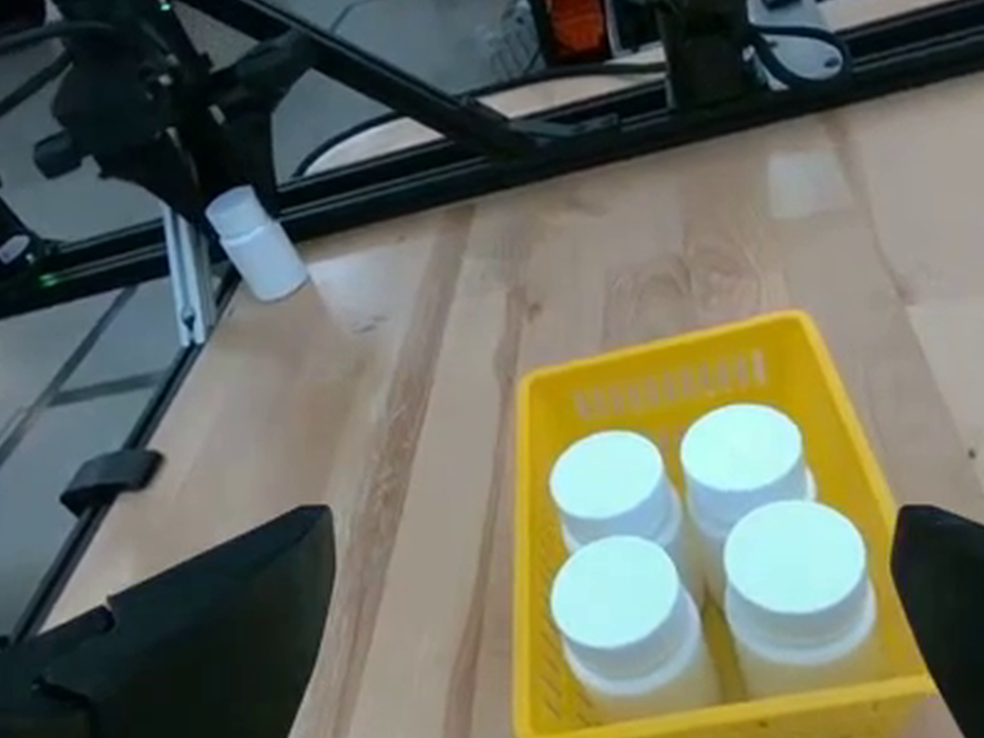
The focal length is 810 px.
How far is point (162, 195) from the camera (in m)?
0.514
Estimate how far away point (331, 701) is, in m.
0.305
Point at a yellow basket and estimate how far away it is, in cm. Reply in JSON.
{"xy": [647, 386], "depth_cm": 31.0}
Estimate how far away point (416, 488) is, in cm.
37.6
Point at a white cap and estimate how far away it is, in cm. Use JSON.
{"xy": [619, 602], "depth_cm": 21.3}
